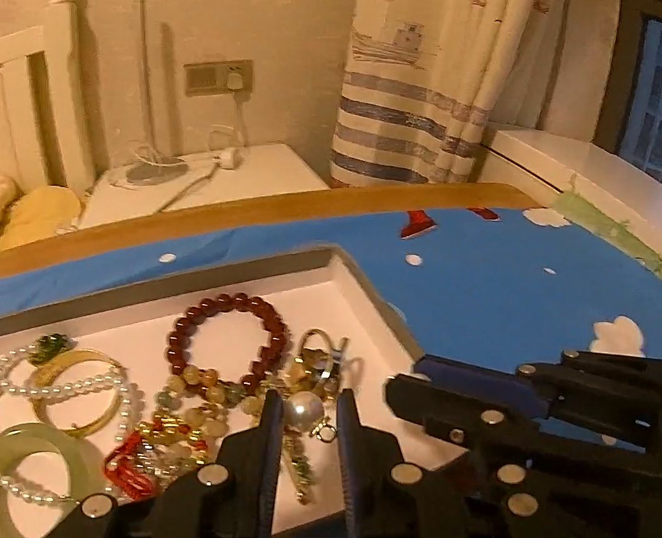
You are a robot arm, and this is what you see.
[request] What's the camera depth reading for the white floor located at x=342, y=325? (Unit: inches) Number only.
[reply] 9.8
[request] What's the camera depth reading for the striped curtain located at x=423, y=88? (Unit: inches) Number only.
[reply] 27.7
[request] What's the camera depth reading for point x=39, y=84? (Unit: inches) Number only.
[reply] 25.3
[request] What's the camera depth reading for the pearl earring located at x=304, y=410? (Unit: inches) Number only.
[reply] 4.6
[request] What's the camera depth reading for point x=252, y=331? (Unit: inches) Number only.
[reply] 9.4
